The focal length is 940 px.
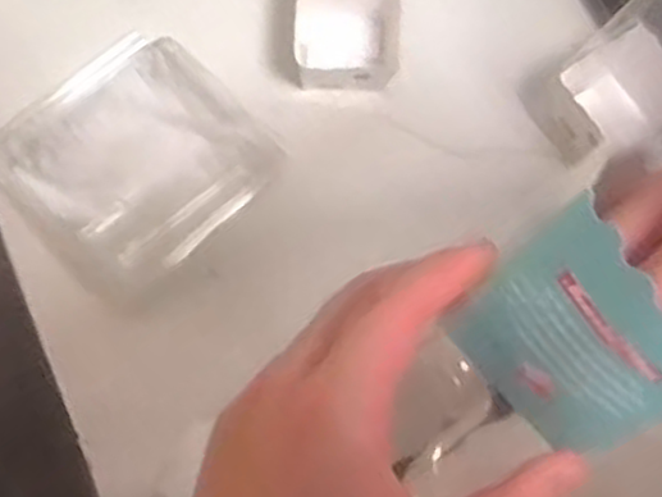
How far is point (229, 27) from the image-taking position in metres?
0.896

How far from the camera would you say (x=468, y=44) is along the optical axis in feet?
2.986

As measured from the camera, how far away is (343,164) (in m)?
0.882

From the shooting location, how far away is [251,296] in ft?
2.787

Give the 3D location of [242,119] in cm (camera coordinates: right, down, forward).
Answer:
(-8.2, -11.9, 87.1)

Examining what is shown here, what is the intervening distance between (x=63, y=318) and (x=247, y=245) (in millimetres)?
177

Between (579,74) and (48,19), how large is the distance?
50.5 cm

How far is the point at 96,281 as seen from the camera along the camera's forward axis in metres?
0.835

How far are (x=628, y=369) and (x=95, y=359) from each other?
590mm

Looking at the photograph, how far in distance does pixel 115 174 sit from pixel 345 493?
60.9 cm

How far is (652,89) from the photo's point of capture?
2.984 ft

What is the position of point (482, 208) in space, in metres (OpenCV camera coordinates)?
(0.141, -0.038, 0.897)

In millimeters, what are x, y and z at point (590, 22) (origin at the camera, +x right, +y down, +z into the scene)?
(249, -218, 925)

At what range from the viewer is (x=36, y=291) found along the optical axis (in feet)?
2.735

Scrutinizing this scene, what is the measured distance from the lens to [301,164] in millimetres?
875

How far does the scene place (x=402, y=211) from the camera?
88.8 cm
